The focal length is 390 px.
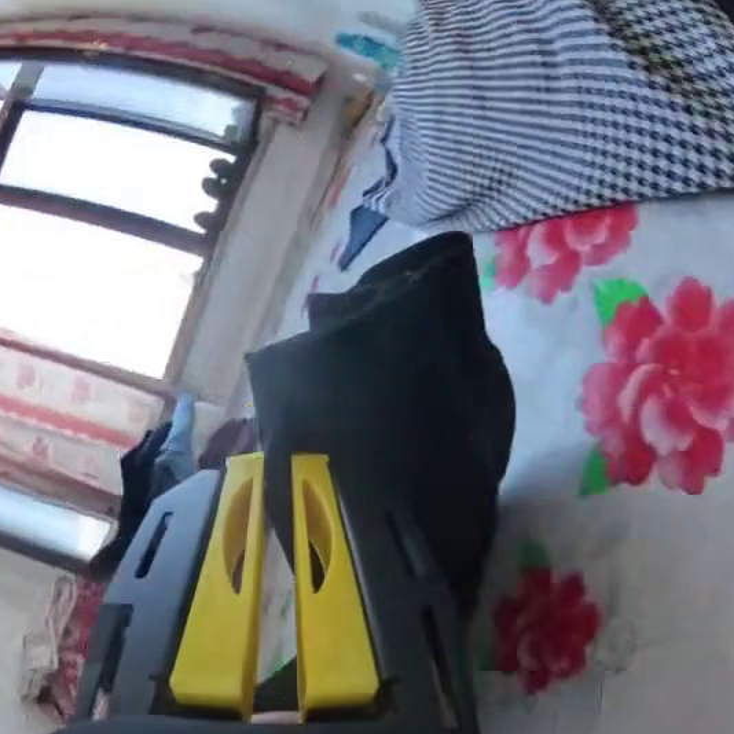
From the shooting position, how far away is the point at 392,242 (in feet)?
2.300

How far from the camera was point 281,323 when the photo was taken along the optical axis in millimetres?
1430

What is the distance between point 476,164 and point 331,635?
0.464 m

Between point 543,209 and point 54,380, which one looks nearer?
point 543,209

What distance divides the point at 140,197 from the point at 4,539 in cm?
189.7

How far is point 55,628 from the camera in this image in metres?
0.987

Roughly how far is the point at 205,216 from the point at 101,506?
1.622 metres

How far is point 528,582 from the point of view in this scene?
0.711 ft

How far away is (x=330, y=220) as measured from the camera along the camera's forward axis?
53.34 inches

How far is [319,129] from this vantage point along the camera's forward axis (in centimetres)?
173.2

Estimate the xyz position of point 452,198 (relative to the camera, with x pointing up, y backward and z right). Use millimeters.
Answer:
(203, -463, 111)

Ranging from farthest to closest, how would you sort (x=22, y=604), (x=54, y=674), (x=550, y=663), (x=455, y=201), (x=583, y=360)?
(x=22, y=604) > (x=54, y=674) > (x=455, y=201) > (x=583, y=360) > (x=550, y=663)

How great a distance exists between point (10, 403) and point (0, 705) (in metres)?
1.536

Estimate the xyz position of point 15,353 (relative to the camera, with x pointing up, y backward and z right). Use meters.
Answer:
(0.166, -1.350, -1.636)

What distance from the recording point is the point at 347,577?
0.237 feet

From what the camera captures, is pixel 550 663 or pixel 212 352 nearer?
pixel 550 663

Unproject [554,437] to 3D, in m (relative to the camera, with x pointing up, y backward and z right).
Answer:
(-0.042, -0.259, 0.132)

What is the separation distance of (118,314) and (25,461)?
0.942 metres

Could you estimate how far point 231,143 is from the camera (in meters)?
1.727

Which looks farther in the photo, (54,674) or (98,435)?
(98,435)

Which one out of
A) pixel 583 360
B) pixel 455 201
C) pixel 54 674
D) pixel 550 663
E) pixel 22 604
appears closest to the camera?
pixel 550 663

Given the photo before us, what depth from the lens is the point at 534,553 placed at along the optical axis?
0.226 meters

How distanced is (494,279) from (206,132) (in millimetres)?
1899
